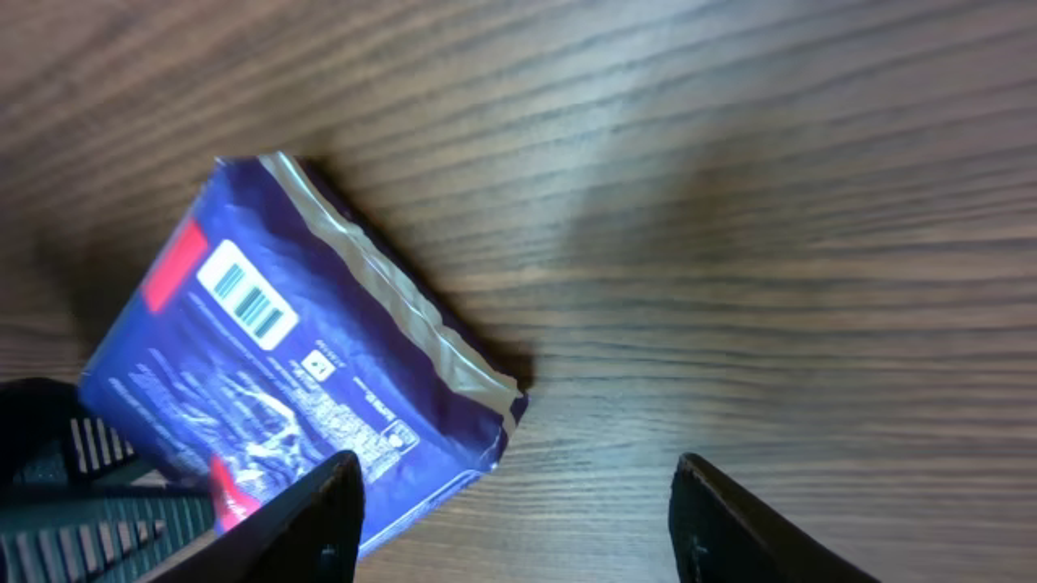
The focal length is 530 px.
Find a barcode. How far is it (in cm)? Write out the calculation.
Location: (232, 277)
Endpoints: (211, 256), (282, 336)
Size in the image = √((282 - 211)² + (336 - 256)²) = 107 px
Actual size ≈ 3.2 cm
Distance = focal length × actual size / size in the image = 530 × 3.2 / 107 = 15.9 cm
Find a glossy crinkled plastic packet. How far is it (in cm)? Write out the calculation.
Location: (282, 357)
Endpoints: (161, 255), (435, 504)
Size in the image = √((435 - 161)² + (504 - 255)²) = 370 px
Actual size ≈ 12.0 cm
Distance = focal length × actual size / size in the image = 530 × 12.0 / 370 = 17.2 cm
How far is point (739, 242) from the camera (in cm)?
17.0
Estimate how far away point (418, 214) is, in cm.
19.8
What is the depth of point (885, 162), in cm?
15.2
